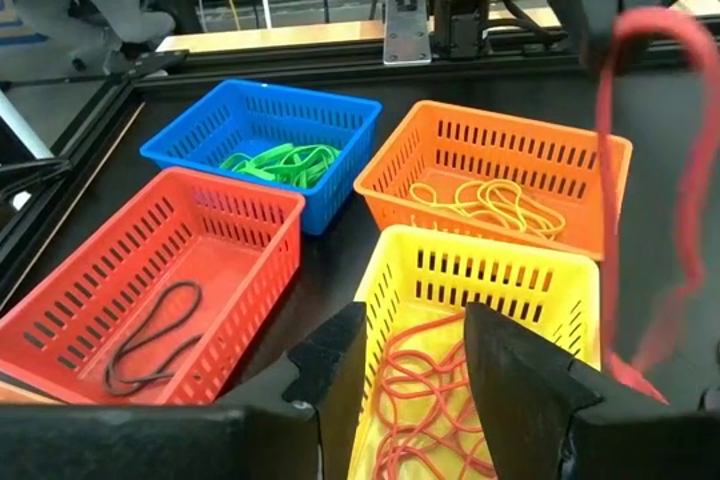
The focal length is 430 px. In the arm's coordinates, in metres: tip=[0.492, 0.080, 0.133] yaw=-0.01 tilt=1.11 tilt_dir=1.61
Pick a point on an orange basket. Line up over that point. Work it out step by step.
Orange basket: pixel (454, 146)
Spot straight below the gripper: (430, 476)
Error right in the picture ≈ 0.038 m
Error up in the picture ≈ 0.228 m
Picture right, in the arm's axes = (cos(yaw), sin(yaw)) = (cos(-0.01), sin(-0.01)) = (1.000, -0.010)
Picture up, in the arm's axes = (-sin(yaw), cos(yaw)) = (0.010, 1.000)
Move = error right * picture right + error up * picture up = 0.038 * (1.000, -0.010) + 0.228 * (0.010, 1.000) = (0.040, 0.228) m
New position = tip + move = (0.492, 0.080) + (0.040, 0.228) = (0.532, 0.308) m
Distance to move = sqrt(0.040^2 + 0.228^2) = 0.231 m
Lined up to begin with (within 0.02 m)? 0.231 >= 0.02, so no
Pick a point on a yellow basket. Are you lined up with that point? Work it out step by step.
Yellow basket: pixel (436, 271)
Spot straight below the gripper: (430, 476)
Error right in the picture ≈ 0.012 m
Error up in the picture ≈ 0.100 m
Picture right, in the arm's axes = (cos(yaw), sin(yaw)) = (cos(-0.01), sin(-0.01)) = (1.000, -0.010)
Picture up, in the arm's axes = (-sin(yaw), cos(yaw)) = (0.010, 1.000)
Move = error right * picture right + error up * picture up = 0.012 * (1.000, -0.010) + 0.100 * (0.010, 1.000) = (0.013, 0.100) m
New position = tip + move = (0.492, 0.080) + (0.013, 0.100) = (0.505, 0.180) m
Distance to move = sqrt(0.013^2 + 0.100^2) = 0.101 m
Lined up (within 0.02 m)? 0.101 >= 0.02, so no
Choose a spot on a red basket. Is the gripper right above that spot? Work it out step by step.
Red basket: pixel (206, 228)
Spot straight below the gripper: (430, 476)
Error right in the picture ≈ -0.153 m
Error up in the picture ≈ 0.168 m
Picture right, in the arm's axes = (cos(yaw), sin(yaw)) = (cos(-0.01), sin(-0.01)) = (1.000, -0.010)
Picture up, in the arm's axes = (-sin(yaw), cos(yaw)) = (0.010, 1.000)
Move = error right * picture right + error up * picture up = -0.153 * (1.000, -0.010) + 0.168 * (0.010, 1.000) = (-0.151, 0.170) m
New position = tip + move = (0.492, 0.080) + (-0.151, 0.170) = (0.341, 0.250) m
Distance to move = sqrt((-0.151)^2 + 0.170^2) = 0.227 m
Lined up (within 0.02 m)? 0.227 >= 0.02, so no
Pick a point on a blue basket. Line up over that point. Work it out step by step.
Blue basket: pixel (250, 118)
Spot straight below the gripper: (430, 476)
Error right in the picture ≈ -0.139 m
Error up in the picture ≈ 0.293 m
Picture right, in the arm's axes = (cos(yaw), sin(yaw)) = (cos(-0.01), sin(-0.01)) = (1.000, -0.010)
Picture up, in the arm's axes = (-sin(yaw), cos(yaw)) = (0.010, 1.000)
Move = error right * picture right + error up * picture up = -0.139 * (1.000, -0.010) + 0.293 * (0.010, 1.000) = (-0.136, 0.294) m
New position = tip + move = (0.492, 0.080) + (-0.136, 0.294) = (0.356, 0.374) m
Distance to move = sqrt((-0.136)^2 + 0.294^2) = 0.324 m
Lined up to begin with (within 0.02 m)? 0.324 >= 0.02, so no
